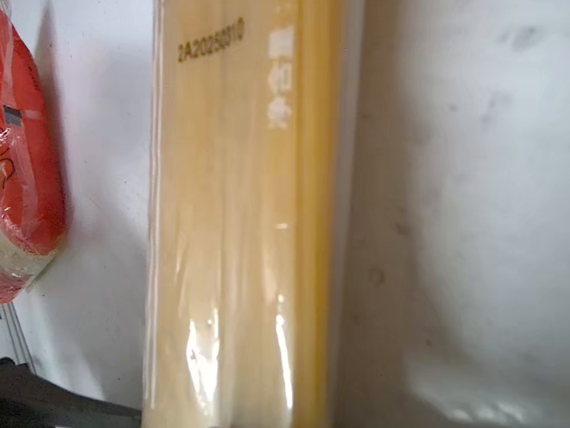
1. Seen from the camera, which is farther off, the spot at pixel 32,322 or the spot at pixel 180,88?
The spot at pixel 32,322
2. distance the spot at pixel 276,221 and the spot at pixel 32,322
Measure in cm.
42.9 cm
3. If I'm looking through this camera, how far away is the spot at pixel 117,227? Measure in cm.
20.2 cm
